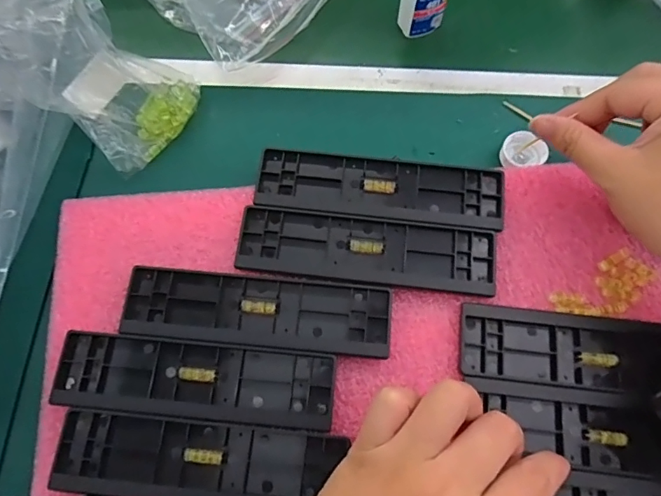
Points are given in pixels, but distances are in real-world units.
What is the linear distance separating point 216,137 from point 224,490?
237mm

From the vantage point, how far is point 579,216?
312 millimetres

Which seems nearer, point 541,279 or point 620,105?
point 620,105

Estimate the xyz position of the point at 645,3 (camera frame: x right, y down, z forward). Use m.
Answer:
(0.264, -0.205, 0.403)

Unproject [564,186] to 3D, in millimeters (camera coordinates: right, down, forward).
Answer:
(155, -41, 318)

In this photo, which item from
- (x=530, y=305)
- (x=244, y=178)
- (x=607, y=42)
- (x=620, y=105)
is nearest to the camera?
(x=620, y=105)

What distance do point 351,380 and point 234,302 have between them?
8.4 centimetres

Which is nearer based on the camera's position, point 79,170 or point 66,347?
point 66,347

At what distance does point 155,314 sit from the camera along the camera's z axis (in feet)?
0.949

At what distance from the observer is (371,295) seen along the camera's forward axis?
0.962ft

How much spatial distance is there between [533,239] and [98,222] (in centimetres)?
28.3

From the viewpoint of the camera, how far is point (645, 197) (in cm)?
24.4

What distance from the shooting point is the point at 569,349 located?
284mm

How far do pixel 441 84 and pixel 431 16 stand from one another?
5.5cm

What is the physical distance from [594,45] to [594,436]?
1.118 feet

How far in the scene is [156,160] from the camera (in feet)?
1.164

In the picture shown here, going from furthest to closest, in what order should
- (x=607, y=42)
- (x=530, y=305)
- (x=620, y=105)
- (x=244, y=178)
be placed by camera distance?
1. (x=607, y=42)
2. (x=244, y=178)
3. (x=530, y=305)
4. (x=620, y=105)

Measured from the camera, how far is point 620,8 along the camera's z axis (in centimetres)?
41.6

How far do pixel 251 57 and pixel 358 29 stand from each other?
0.392 ft

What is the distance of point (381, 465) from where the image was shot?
21.0 centimetres

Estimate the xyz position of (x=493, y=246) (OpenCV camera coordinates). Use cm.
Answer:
(10.2, -0.1, 30.1)

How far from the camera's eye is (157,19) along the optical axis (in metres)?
0.404

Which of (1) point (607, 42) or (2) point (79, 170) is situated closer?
(2) point (79, 170)
